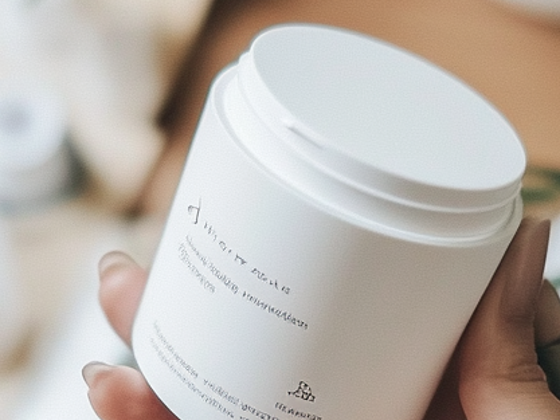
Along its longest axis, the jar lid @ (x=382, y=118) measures 0.064 m.
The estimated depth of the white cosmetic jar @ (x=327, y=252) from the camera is 0.389 m.
